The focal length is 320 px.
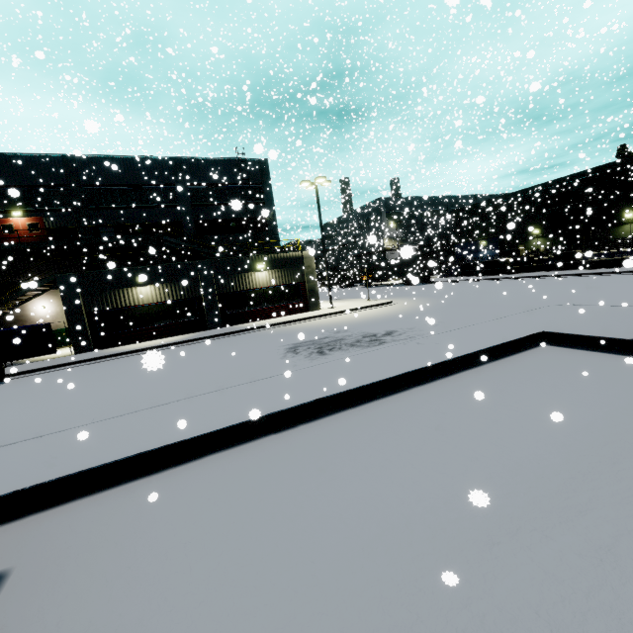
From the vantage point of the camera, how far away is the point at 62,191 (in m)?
25.5

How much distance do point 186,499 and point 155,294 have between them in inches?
753

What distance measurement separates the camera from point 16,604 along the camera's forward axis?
3.59 m

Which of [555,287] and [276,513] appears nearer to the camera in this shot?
[276,513]

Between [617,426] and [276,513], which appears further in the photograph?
[617,426]

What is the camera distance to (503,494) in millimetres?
4246

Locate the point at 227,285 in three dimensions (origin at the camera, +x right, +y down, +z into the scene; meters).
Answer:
(-6.51, -2.29, 23.27)

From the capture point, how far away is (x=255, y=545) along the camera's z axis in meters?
3.95

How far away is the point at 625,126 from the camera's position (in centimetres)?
1517

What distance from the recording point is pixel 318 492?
4762 millimetres

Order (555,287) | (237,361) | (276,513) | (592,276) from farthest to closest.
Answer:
(592,276) → (555,287) → (237,361) → (276,513)

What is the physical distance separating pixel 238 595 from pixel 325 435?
10.8 feet

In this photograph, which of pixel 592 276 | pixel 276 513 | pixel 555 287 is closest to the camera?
pixel 276 513

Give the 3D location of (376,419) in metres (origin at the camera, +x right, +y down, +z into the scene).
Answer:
(1.29, 2.22, 6.80)

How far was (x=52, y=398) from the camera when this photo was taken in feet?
37.0

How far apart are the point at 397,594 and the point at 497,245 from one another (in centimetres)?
5489

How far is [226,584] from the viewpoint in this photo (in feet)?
11.5

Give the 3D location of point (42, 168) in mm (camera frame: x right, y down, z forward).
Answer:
(-21476, -11570, 24766)

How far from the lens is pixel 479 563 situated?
3.32 meters

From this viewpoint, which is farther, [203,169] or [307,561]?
[203,169]

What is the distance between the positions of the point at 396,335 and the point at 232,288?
13.9 m

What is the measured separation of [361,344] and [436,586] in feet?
32.7

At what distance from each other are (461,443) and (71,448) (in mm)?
7490
